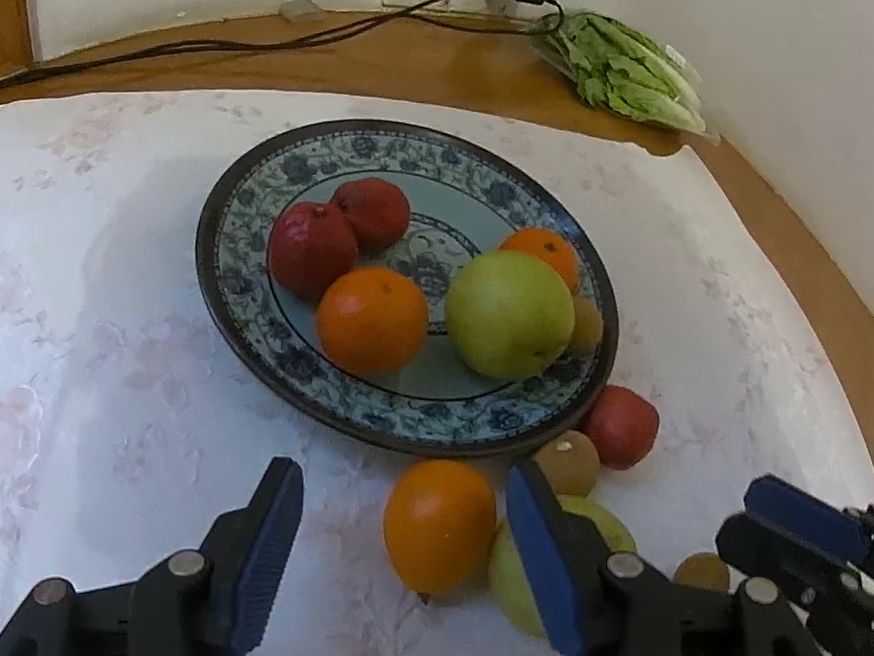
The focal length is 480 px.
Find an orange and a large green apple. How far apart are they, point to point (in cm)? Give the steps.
Orange: at (375, 315), depth ≈ 14.3 cm
Large green apple: at (506, 308), depth ≈ 14.6 cm
Gap in the image plane ≈ 4.0 cm
Depth gap = 14.6 − 14.3 = 0.3 cm
Straight-line distance = √(gap in the image plane² + depth gap²) = √(4.0² + 0.3²) = 4.0 cm
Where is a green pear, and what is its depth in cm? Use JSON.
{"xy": [510, 588], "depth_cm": 11.7}
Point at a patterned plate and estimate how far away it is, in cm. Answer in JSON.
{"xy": [471, 198], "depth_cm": 23.5}
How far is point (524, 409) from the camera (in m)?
0.167
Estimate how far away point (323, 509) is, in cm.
14.0
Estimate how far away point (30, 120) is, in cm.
20.3
